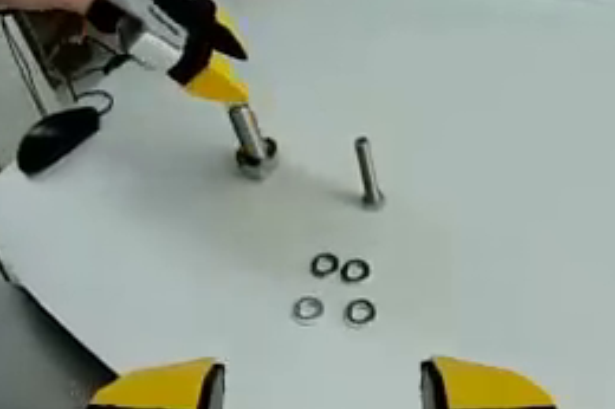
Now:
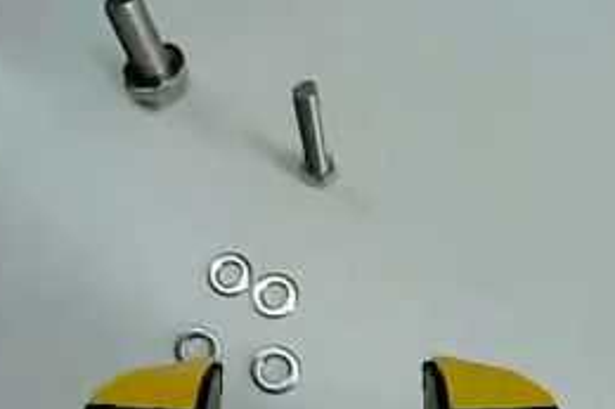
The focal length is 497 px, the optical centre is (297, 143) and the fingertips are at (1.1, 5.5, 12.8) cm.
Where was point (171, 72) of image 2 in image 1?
[268, 155]
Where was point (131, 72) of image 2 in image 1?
[243, 156]
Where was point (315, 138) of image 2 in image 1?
[370, 177]
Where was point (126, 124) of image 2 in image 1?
[232, 193]
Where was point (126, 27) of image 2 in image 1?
[241, 125]
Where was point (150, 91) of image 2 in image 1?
[255, 168]
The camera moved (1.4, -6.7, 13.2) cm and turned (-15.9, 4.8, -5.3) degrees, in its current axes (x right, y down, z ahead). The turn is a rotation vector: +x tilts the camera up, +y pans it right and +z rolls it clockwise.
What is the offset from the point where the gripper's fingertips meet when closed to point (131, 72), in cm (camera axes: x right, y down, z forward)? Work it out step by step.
In image 1: (243, 156)
Lens distortion: too large to triangulate
Depth ≈ 25.6 cm
Right of the camera ≈ -9.0 cm
Down from the camera ≈ -3.9 cm
Offset = (right, down, depth) - fingertips = (-9.0, -3.9, 25.6) - (1.1, 5.5, 12.8) = (-10.1, -9.4, 12.8) cm
Between the fingers? no
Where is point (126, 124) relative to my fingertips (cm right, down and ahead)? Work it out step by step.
In image 1: (232, 193)
Lens distortion: small
Without the rotation = (232, 193) rotated by (15.9, -4.8, 5.3) degrees = (190, 45)
Parallax in y = 45 - 124 = -79 px
Pixels from centre = 45 - 143 = -98 px
Depth = (focal length · move down - pixels from centre · move ahead) / parallax = (497 · (-6.7) - (-98) · 13.2) / (-79) = (-3329.9 - (-1293.6)) / (-79) = -2036.3 / (-79) = 25.8 cm
Right of the camera ≈ -9.3 cm
Down from the camera ≈ -1.0 cm
Offset = (right, down, depth) - fingertips = (-9.3, -1.0, 25.8) - (1.1, 5.5, 12.8) = (-10.4, -6.5, 13.0) cm
Between the fingers? no
